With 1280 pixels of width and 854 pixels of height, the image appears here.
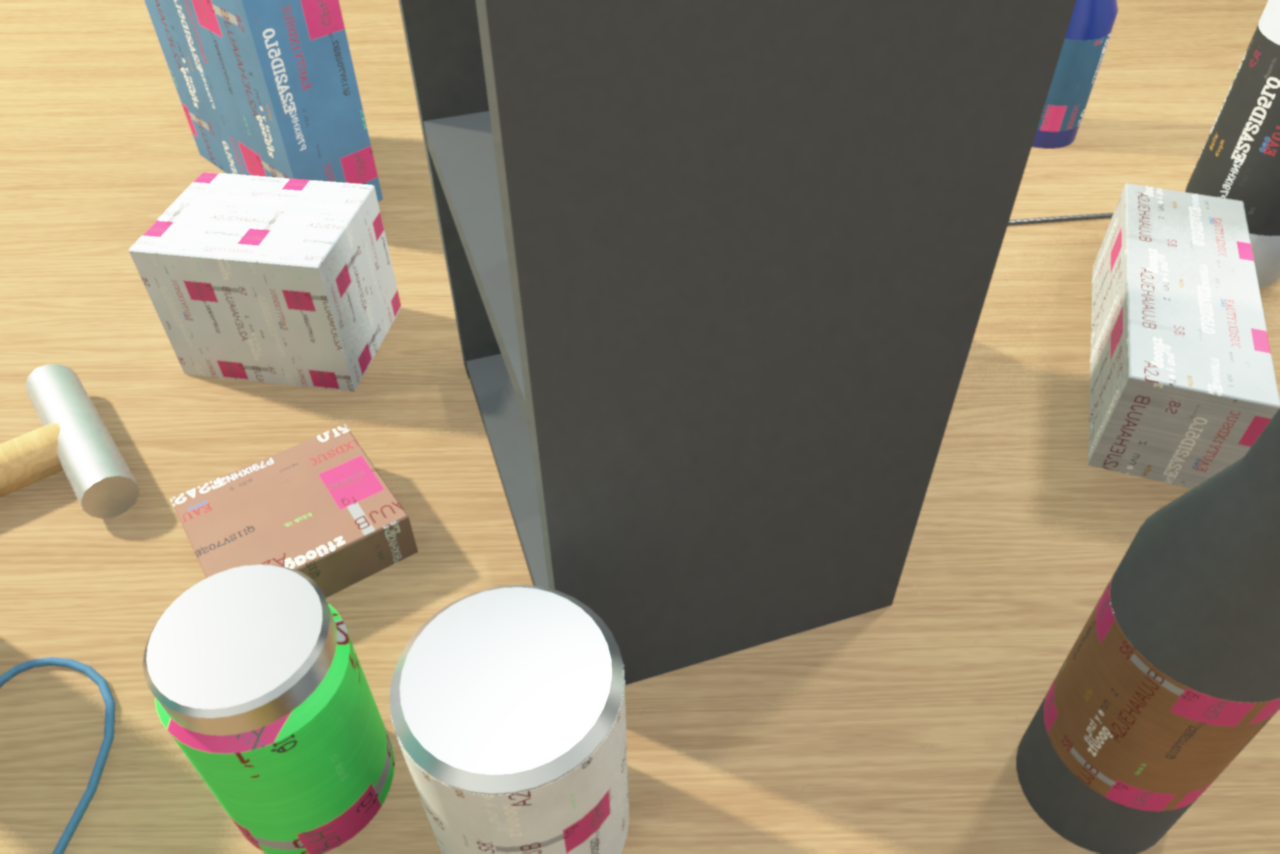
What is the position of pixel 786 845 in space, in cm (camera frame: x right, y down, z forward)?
(5.7, 16.2, 36.9)

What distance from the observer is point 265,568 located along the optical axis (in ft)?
1.08

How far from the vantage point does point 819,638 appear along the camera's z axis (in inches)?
17.17

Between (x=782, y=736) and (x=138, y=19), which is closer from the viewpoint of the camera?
(x=782, y=736)

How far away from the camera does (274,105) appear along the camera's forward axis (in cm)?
61.2

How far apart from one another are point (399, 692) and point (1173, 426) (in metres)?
0.40

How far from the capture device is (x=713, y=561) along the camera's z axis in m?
0.38

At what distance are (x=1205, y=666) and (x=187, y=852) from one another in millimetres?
366

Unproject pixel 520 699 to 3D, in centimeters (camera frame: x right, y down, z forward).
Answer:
(-3.7, 8.4, 29.3)

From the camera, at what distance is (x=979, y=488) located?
50.1cm

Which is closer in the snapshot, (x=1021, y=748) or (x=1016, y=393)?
(x=1021, y=748)

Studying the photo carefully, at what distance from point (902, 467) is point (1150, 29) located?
78.5 cm

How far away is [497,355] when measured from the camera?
0.56 m

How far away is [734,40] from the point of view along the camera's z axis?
9.09 inches

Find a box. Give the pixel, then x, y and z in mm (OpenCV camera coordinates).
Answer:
(301,515), at (-161, 42, 454)

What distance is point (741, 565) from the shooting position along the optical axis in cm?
38.5

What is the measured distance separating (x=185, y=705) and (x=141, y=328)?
0.39 metres

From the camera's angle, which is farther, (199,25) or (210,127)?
(210,127)
